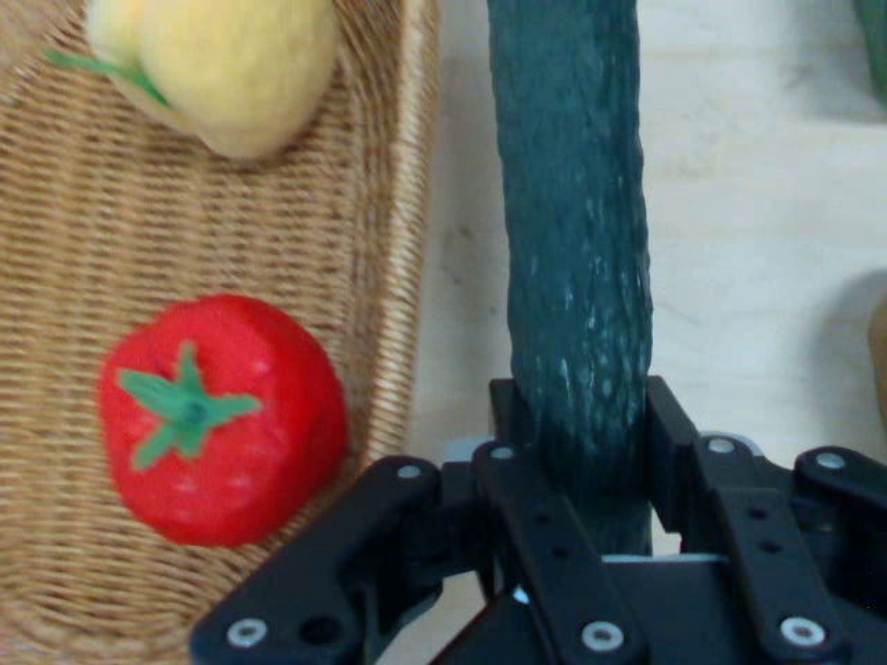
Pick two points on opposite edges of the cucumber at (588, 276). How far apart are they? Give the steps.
Real size ≈ 3.0 cm
Opposite edges: (509, 280), (649, 273)
Size in the image = √((649 - 509)² + (280 - 273)²) = 140 px
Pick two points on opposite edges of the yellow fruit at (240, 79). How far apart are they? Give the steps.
Real size ≈ 7.3 cm
Opposite edges: (111, 79), (330, 79)
Size in the image = 330 - 111 = 219 px
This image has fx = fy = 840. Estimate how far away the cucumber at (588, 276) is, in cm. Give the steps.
Depth = focal length · real size / size in the image = 840 · 3.0 / 140 = 18.0 cm
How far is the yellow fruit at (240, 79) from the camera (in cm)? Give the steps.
Depth = focal length · real size / size in the image = 840 · 7.3 / 219 = 28.0 cm
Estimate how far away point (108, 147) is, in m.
0.347
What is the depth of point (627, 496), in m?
0.181
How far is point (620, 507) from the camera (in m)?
0.180
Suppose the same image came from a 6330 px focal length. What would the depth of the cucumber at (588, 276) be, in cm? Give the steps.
Depth = focal length · real size / size in the image = 6330 · 3.0 / 140 = 135.6 cm
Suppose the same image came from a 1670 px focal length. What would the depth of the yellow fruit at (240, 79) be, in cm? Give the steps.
Depth = focal length · real size / size in the image = 1670 · 7.3 / 219 = 55.7 cm
